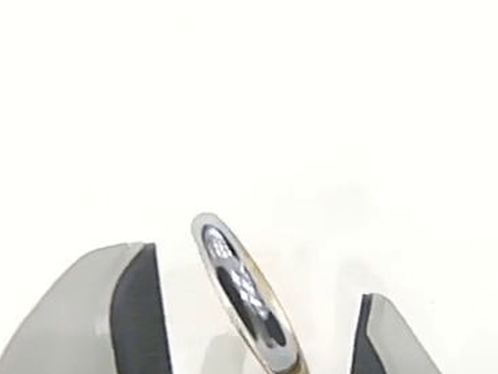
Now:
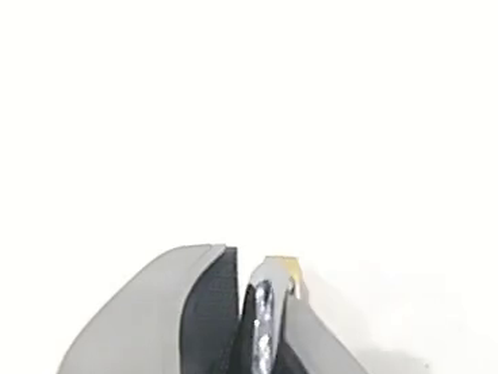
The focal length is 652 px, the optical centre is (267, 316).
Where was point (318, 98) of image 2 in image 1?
[357, 60]
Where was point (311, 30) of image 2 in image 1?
[357, 1]
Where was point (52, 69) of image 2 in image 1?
[121, 16]
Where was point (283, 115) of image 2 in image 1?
[324, 73]
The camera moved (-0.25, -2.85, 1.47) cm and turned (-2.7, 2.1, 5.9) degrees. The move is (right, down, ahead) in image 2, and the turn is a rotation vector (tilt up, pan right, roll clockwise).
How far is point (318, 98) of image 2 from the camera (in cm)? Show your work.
In image 1: (357, 60)
Lens distortion: small
Corrected for the turn = (357, 60) rotated by (2.7, -2.1, -5.9) degrees = (306, 18)
Shift in y = 18 - 98 = -80 px
Pixels from centre = 18 - 316 = -298 px
Depth = (focal length · move down - pixels from centre · move ahead) / shift = (652 · (-2.85) - (-298) · 1.47) / (-80) = (-1858.2 - (-438.06)) / (-80) = -1420.14 / (-80) = 17.8 cm
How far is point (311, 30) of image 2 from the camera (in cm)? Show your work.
In image 1: (357, 1)
Lens distortion: small
Corrected for the turn = (357, 1) rotated by (2.7, -2.1, -5.9) degrees = (300, -43)
Shift in y = -43 - 30 = -73 px
Pixels from centre = -43 - 316 = -359 px
Depth = (focal length · move down - pixels from centre · move ahead) / shift = (652 · (-2.85) - (-359) · 1.47) / (-73) = (-1858.2 - (-527.73)) / (-73) = -1330.47 / (-73) = 18.2 cm
